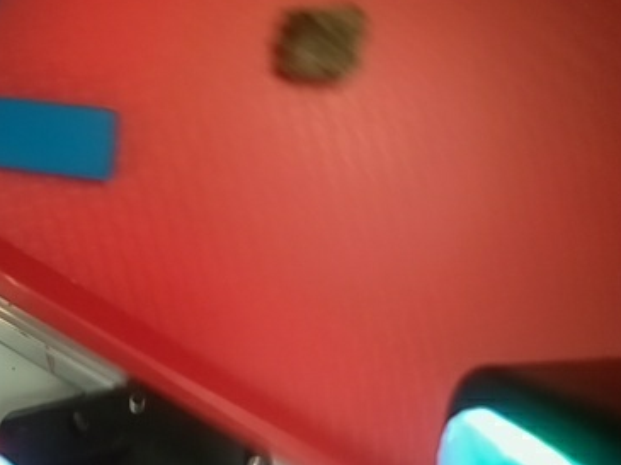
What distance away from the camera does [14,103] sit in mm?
214

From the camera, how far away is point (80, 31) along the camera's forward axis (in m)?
0.225

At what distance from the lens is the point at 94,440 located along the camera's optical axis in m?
0.227

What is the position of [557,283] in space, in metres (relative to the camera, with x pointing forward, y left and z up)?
(0.261, -0.110, -0.023)

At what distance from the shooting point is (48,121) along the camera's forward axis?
21.6 cm

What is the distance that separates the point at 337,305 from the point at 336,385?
0.118 feet

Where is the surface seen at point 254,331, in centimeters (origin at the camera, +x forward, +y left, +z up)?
(24.4, 2.4, -4.3)

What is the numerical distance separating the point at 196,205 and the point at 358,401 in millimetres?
112

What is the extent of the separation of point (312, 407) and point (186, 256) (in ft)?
0.286

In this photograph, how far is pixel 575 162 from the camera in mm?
258

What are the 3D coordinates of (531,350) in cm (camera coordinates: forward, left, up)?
(26.1, -9.9, -5.2)

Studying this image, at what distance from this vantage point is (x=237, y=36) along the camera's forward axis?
0.767ft

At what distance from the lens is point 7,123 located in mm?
215

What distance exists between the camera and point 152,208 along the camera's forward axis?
0.234 metres

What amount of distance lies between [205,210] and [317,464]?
12.2 centimetres

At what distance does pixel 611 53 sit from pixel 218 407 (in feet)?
0.759

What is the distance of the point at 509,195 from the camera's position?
25.5 cm
